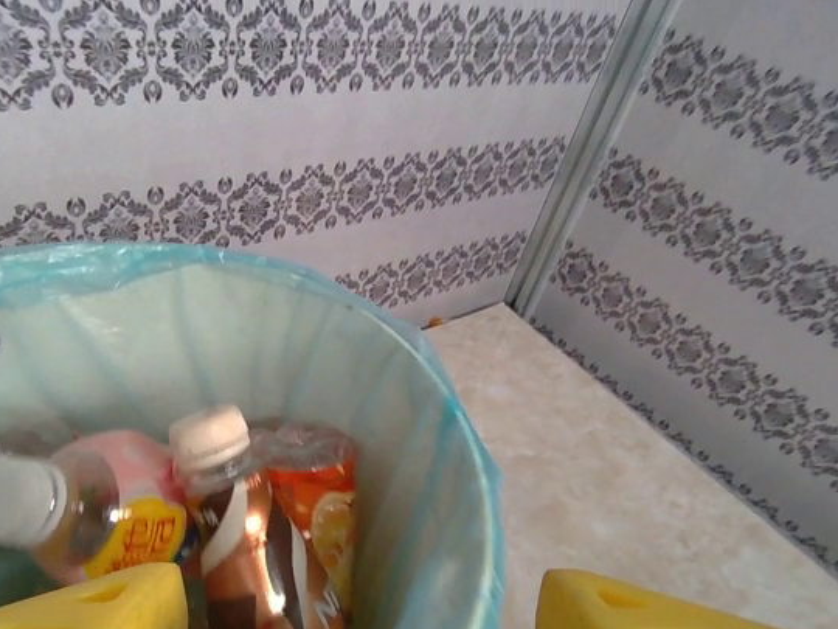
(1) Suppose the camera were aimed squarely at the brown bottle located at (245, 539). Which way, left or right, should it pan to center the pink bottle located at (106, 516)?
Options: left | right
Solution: left
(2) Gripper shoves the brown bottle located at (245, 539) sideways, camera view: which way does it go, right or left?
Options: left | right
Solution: left
